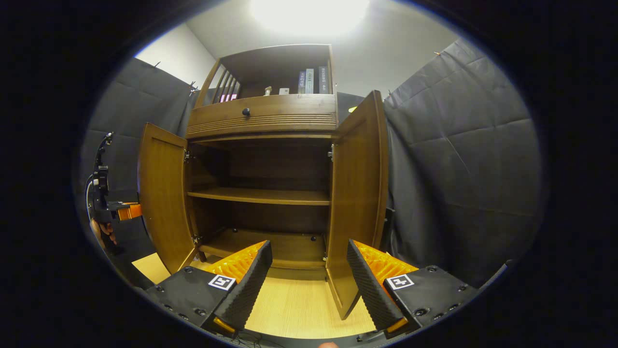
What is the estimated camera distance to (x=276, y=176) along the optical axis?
782 millimetres

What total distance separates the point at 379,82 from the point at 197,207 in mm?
1818

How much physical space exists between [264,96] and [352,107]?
1138mm

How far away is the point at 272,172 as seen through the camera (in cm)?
78.1

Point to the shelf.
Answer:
[261, 195]

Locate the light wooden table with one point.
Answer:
(299, 304)

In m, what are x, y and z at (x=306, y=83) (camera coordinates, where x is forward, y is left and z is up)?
(0.569, 0.016, 0.473)

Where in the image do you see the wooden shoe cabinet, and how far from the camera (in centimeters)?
(263, 118), 43.1 centimeters

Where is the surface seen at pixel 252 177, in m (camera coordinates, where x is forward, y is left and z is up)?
(0.781, 0.302, 0.000)

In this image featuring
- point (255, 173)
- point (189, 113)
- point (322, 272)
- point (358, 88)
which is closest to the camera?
point (322, 272)

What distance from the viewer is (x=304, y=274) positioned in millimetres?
536

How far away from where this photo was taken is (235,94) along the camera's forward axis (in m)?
0.720

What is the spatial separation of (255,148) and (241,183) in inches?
8.97

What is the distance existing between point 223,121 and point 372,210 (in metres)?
0.516

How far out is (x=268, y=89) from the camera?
64.2cm

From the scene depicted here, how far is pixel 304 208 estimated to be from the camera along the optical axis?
0.813m

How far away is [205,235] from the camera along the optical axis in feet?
1.722

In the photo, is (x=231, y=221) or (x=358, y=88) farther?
(x=358, y=88)

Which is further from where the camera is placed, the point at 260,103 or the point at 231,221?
the point at 231,221

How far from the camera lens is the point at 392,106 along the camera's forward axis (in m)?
1.093
